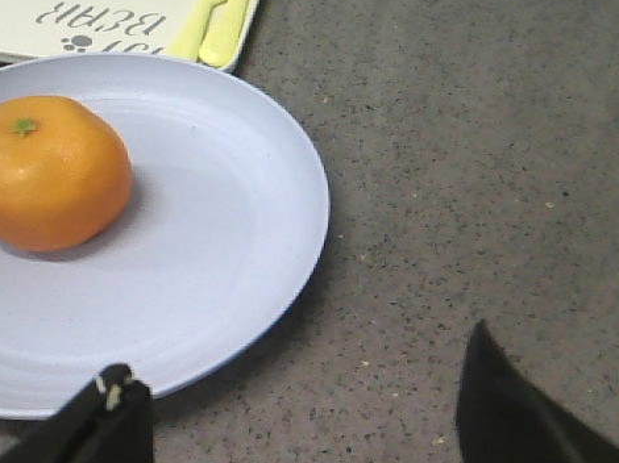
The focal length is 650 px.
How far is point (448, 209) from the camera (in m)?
0.354
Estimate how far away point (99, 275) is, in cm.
30.9
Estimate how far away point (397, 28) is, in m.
0.474
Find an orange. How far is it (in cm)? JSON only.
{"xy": [45, 167], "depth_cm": 27.9}
